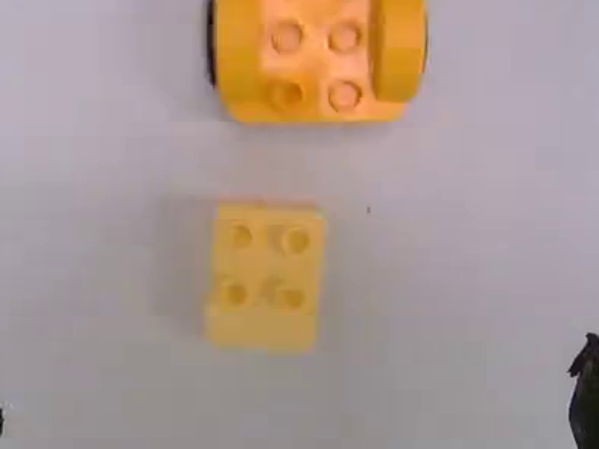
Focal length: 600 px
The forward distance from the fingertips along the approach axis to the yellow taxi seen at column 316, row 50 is 3.8 inches.
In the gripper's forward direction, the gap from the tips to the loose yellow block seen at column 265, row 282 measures 3.0 inches.
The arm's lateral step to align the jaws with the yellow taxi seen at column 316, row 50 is 0.4 inches right.
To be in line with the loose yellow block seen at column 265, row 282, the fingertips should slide 0.2 inches left.
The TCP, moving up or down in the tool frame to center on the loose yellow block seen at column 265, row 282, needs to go 1.4 inches down.
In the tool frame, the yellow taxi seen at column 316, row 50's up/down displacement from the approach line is 1.2 inches up.
